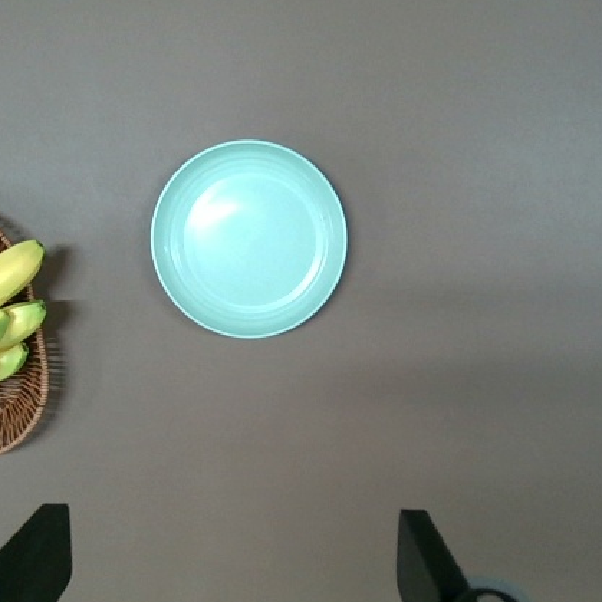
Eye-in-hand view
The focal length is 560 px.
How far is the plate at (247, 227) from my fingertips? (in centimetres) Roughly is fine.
about 45 centimetres

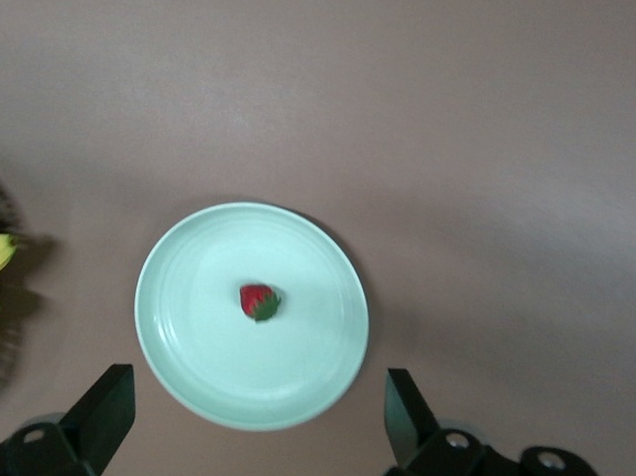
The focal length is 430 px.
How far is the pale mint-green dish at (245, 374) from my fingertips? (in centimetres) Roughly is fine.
about 23 centimetres

